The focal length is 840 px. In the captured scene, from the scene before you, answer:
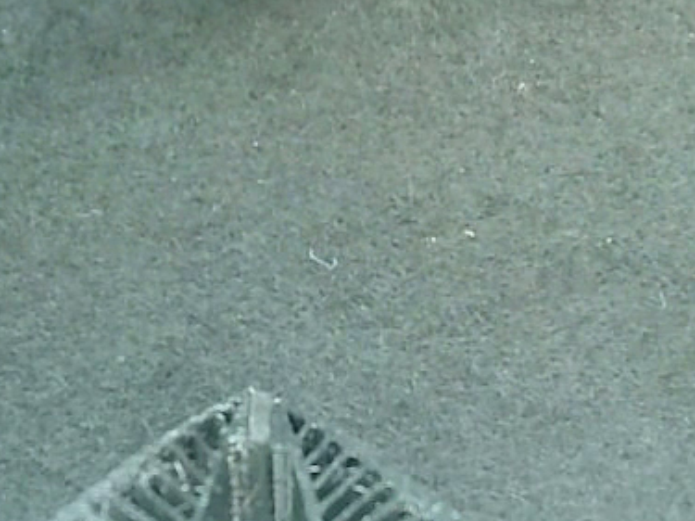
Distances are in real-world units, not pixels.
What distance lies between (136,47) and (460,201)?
64 mm

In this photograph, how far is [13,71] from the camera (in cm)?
14.9

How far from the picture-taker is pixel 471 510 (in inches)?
5.59

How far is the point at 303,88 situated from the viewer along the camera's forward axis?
15.0 cm

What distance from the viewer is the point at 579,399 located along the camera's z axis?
0.145 meters

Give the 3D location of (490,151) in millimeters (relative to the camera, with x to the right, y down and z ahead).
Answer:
(25, -19, 149)

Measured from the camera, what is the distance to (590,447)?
5.66 inches

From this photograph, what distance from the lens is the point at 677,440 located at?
0.473ft

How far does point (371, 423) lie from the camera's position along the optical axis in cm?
14.3

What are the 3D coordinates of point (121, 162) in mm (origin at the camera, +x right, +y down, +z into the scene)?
(-40, -17, 148)

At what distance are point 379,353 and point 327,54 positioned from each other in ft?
0.176

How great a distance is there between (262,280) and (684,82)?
0.081 meters

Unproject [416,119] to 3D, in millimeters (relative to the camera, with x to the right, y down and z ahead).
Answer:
(12, -25, 150)

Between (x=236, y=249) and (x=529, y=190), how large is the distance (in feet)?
0.170

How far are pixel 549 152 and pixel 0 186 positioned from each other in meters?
0.097

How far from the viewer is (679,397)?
14.5cm

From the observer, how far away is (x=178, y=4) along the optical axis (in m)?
0.151
